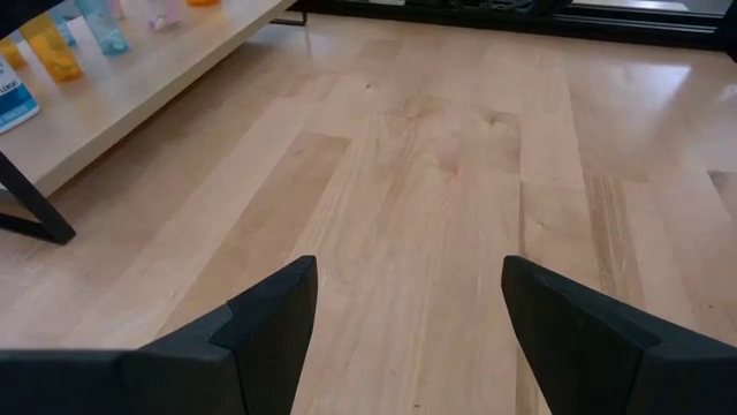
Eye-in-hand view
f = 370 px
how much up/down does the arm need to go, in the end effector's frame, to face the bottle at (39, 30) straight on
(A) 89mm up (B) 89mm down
A

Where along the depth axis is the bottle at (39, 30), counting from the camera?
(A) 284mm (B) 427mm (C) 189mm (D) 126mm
A

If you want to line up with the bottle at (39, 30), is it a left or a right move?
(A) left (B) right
A

